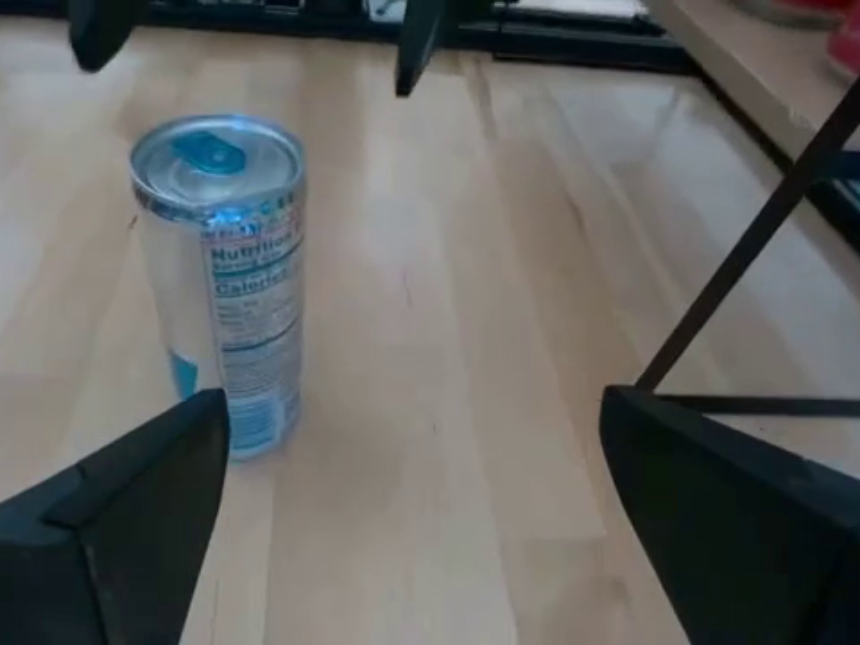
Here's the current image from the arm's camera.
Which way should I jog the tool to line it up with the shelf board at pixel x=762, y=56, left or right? right
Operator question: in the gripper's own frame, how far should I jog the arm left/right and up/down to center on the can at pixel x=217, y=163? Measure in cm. 5.3 to the left, then 3.8 up
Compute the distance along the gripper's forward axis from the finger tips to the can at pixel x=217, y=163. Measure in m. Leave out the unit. 0.084
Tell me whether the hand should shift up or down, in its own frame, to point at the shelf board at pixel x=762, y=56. up
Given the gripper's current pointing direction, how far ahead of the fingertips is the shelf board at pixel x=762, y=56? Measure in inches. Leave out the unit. 6.0
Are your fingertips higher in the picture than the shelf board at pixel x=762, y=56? no
